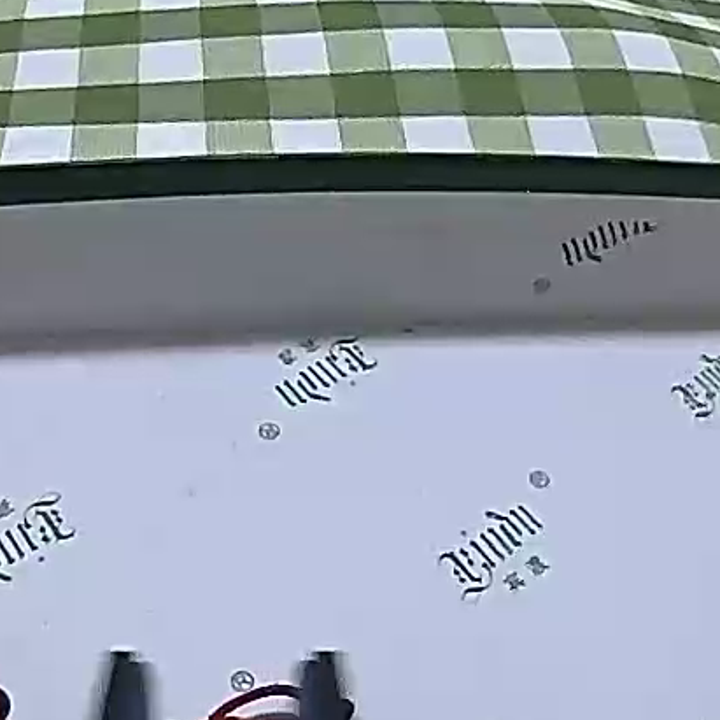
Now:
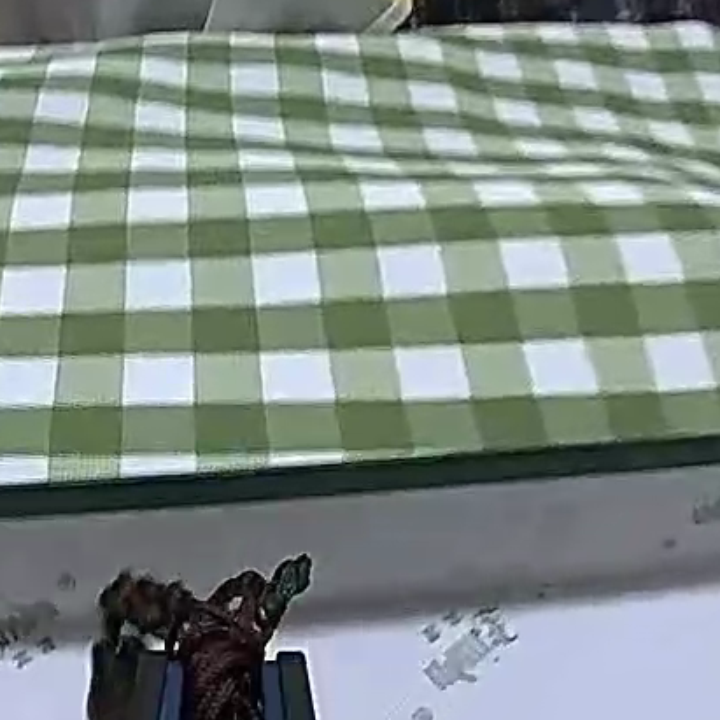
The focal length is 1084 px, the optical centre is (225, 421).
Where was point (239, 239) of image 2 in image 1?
[129, 28]
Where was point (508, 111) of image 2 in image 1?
out of view
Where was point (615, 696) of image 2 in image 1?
[473, 425]
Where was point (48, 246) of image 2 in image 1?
out of view
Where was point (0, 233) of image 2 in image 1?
out of view
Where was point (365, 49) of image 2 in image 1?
out of view
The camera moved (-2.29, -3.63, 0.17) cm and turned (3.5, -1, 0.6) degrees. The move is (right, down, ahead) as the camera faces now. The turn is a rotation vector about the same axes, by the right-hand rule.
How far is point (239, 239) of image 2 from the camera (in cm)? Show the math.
Match in image 1: (129, 28)
Lens distortion: too large to triangulate
Estimated depth ≈ 25.4 cm
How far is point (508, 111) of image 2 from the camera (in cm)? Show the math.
Match in image 1: out of view, so can't triangulate
Estimated depth ≈ 33.6 cm
